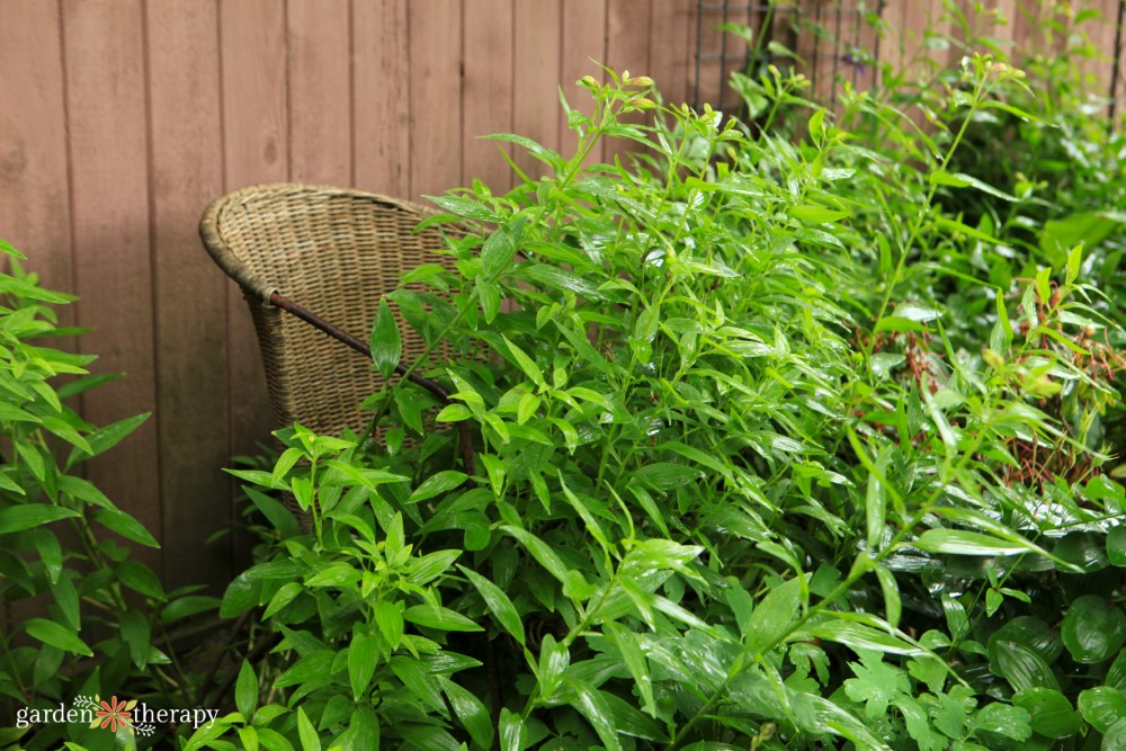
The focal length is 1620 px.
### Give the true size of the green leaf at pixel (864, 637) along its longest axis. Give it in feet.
0.4

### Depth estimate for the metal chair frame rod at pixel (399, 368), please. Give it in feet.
7.3

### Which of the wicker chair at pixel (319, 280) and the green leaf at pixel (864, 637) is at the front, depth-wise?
green leaf

